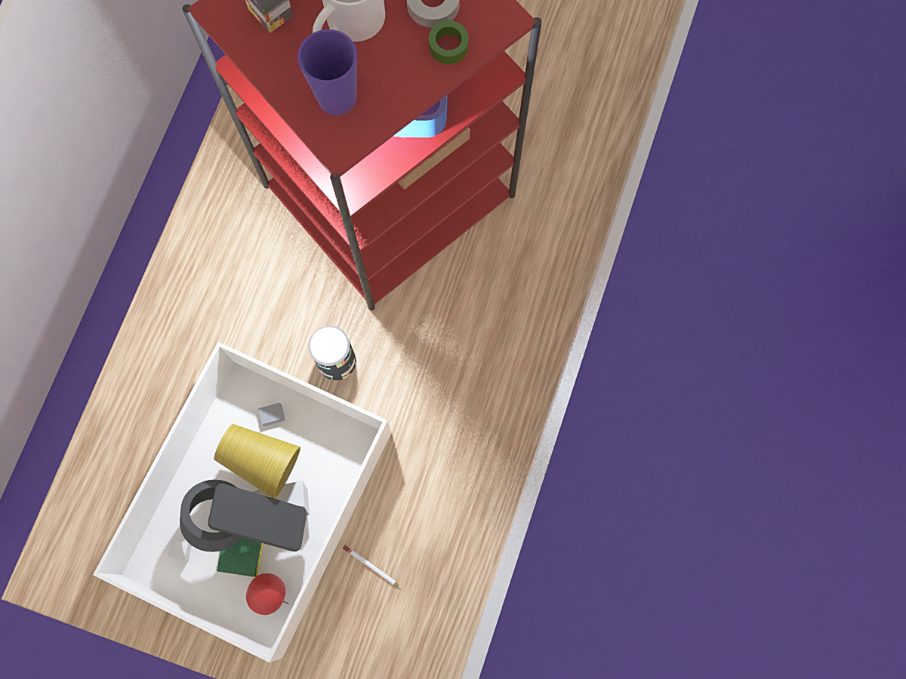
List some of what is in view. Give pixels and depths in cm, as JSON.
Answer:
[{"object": "cup", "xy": [330, 64], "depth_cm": 122.4}]

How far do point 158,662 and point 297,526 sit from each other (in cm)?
85.1

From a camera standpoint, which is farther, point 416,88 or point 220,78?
point 220,78

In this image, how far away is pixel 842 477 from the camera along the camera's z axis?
2328mm

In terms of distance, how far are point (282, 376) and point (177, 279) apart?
309 millimetres

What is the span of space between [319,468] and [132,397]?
0.34 meters

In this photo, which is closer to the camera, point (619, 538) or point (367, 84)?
point (367, 84)

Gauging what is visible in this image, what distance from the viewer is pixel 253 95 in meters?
1.41

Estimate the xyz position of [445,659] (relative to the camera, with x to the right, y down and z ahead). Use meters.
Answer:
(-0.011, 0.509, 1.640)

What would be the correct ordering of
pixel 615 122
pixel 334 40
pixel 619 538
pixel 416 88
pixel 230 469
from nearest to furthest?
pixel 334 40 → pixel 416 88 → pixel 230 469 → pixel 615 122 → pixel 619 538

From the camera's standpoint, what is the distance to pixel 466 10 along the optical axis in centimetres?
128.5

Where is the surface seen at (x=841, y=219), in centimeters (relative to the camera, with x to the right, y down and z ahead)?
(93.5, -28.8, 247.9)

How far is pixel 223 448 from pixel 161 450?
0.328ft

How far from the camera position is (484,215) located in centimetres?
181.4

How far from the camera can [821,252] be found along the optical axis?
8.068 feet

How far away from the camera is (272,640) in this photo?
1644 millimetres

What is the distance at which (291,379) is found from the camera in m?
1.63

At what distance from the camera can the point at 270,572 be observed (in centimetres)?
167.0
